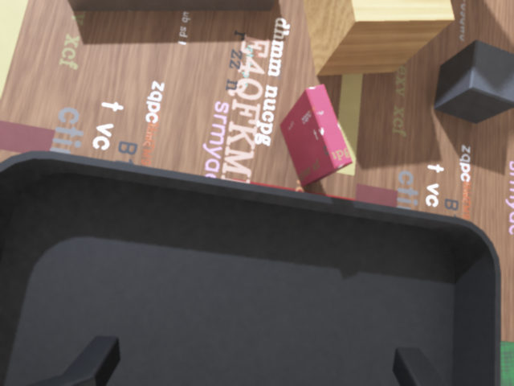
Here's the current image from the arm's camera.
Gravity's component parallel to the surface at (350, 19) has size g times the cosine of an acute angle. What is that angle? about 0°
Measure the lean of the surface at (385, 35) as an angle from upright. about 0°
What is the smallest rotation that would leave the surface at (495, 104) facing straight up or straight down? about 90°
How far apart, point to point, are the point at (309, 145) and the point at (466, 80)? about 11 centimetres
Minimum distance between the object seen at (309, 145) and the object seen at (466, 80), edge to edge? about 10 centimetres
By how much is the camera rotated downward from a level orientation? about 76°
